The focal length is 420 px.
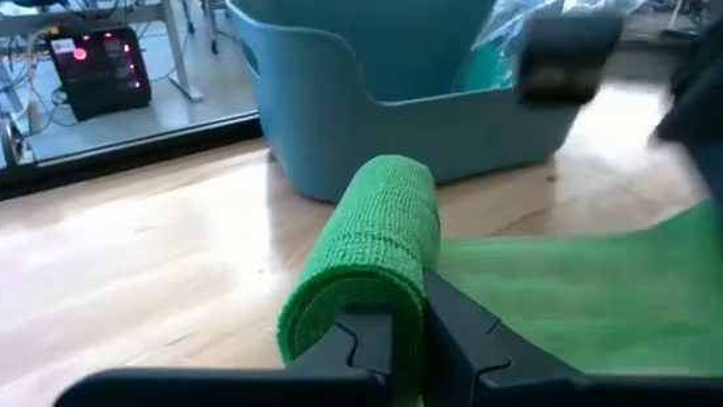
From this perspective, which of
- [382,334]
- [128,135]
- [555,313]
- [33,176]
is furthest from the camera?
[128,135]

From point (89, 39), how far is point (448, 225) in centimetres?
299.9

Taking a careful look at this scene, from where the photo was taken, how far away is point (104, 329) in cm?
21.0

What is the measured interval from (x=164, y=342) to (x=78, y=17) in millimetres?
3164

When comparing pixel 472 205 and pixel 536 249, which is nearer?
pixel 536 249

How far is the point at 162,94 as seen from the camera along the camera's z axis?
3030 mm

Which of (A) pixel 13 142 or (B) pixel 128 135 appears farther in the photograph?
(B) pixel 128 135

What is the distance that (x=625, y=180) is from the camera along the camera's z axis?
0.335 metres

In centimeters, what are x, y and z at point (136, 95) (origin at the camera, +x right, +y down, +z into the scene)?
(-150.2, -71.6, 281.1)

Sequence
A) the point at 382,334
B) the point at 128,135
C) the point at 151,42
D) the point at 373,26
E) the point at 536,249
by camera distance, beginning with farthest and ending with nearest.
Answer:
the point at 151,42, the point at 128,135, the point at 373,26, the point at 536,249, the point at 382,334

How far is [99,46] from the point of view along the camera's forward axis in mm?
2579

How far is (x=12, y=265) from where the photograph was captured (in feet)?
0.826

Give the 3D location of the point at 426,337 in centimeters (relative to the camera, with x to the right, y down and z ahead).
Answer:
(1.2, 2.5, 8.0)

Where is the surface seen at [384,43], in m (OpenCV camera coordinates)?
(0.023, -0.154, 0.413)

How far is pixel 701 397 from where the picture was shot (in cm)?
3.4

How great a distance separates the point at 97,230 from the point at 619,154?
422mm

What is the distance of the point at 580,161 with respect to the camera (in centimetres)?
36.5

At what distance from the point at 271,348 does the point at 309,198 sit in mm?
136

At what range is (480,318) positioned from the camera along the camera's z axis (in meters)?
0.075

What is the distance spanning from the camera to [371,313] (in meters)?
0.077

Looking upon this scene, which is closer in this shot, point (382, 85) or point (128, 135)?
point (382, 85)

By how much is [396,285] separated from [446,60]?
1.323 feet

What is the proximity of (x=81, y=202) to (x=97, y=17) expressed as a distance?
300.8 cm
